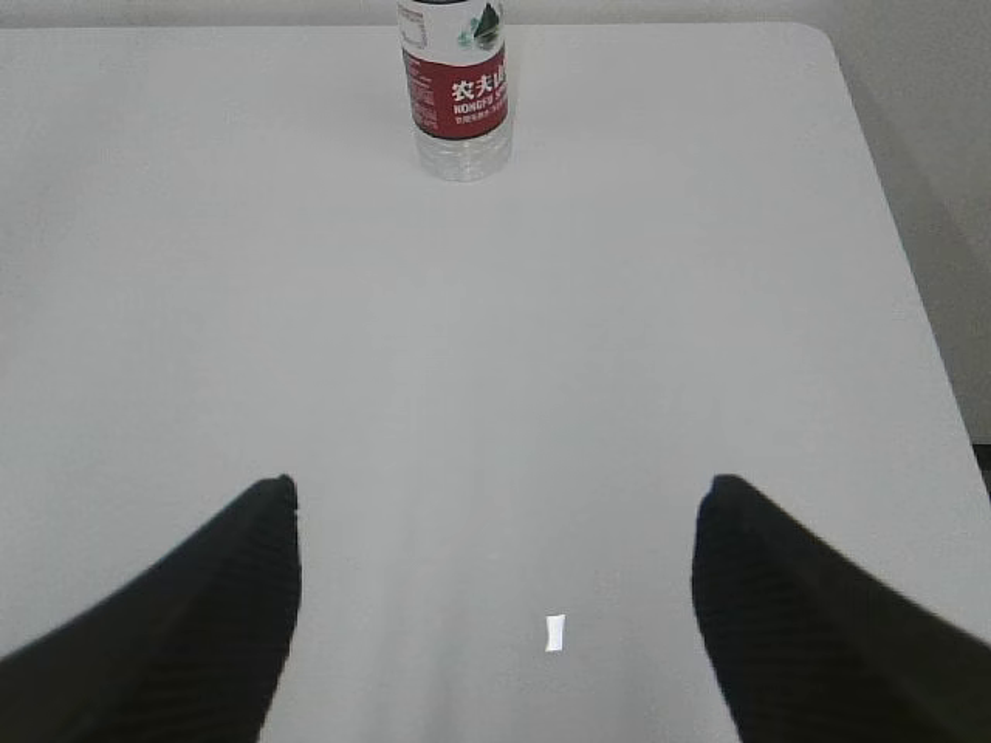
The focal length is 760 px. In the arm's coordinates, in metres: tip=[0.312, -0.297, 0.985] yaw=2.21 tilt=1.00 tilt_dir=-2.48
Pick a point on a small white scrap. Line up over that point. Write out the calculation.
Small white scrap: pixel (555, 623)
Where the gripper would land: (505, 699)
Gap right in the image ≈ 0.021 m
Gap up in the image ≈ 0.029 m
Image right, in the arm's axes = (cos(yaw), sin(yaw)) = (cos(2.21), sin(2.21)) = (-0.597, 0.803)
Image up, in the arm's axes = (-sin(yaw), cos(yaw)) = (-0.803, -0.597)
Move = gap right × image right + gap up × image up = 0.021 × (-0.597, 0.803) + 0.029 × (-0.803, -0.597) = (-0.036, 0.000) m
Goal = tip + move = (0.312, -0.297) + (-0.036, 0.000) = (0.276, -0.297) m
Distance to move = √((-0.036)² + 0.000²) = 0.036 m
Lined up before moving (within 0.02 m)? 0.036 ≥ 0.02, so no
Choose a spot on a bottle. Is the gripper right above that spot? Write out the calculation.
Bottle: pixel (452, 37)
Where the gripper would land: (505, 699)
Gap right in the image ≈ -0.020 m
Gap up in the image ≈ 0.327 m
Image right, in the arm's axes = (cos(yaw), sin(yaw)) = (cos(2.21), sin(2.21)) = (-0.597, 0.803)
Image up, in the arm's axes = (-sin(yaw), cos(yaw)) = (-0.803, -0.597)
Move = gap right × image right + gap up × image up = -0.020 × (-0.597, 0.803) + 0.327 × (-0.803, -0.597) = (-0.251, -0.211) m
Goal = tip + move = (0.312, -0.297) + (-0.251, -0.211) = (0.061, -0.508) m
Distance to move = √((-0.251)² + (-0.211)²) = 0.328 m
Lined up (within 0.02 m)? 0.328 ≥ 0.02, so no
